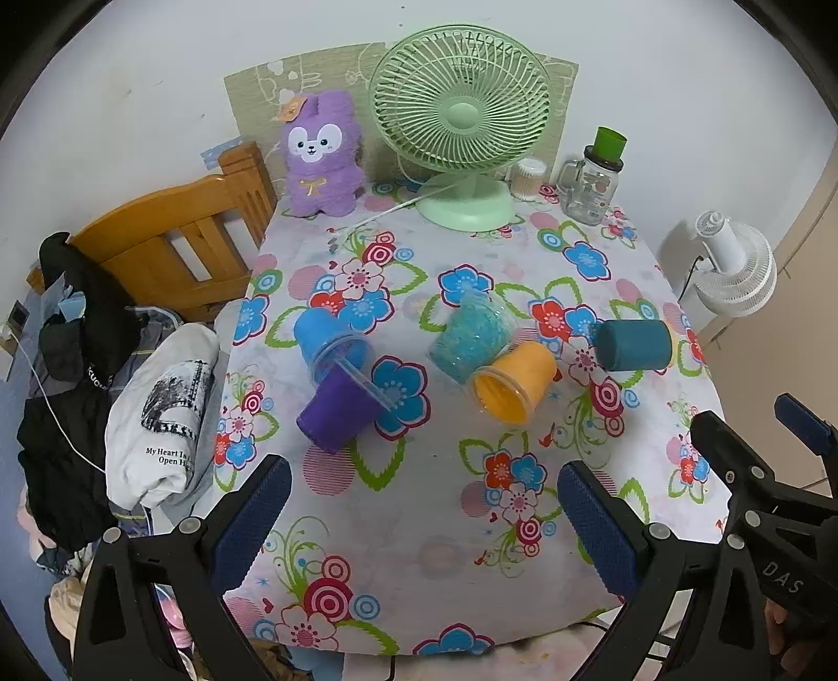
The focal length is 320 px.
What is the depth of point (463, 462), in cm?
31.8
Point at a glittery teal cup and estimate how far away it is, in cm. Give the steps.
Pixel: (472, 333)
Edges: (448, 322), (499, 354)
Apparent size = √((499 − 448)² + (354 − 322)²) = 60 px
Physical size ≈ 6.3 cm
Distance from the camera = focal length × physical size ÷ apparent size = 320 × 6.3 ÷ 60 = 33.6 cm
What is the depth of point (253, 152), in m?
0.407
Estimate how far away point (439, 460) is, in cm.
31.9
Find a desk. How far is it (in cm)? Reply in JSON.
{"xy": [524, 566], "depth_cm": 26.6}
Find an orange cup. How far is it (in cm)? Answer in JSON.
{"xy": [516, 380], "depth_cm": 28.1}
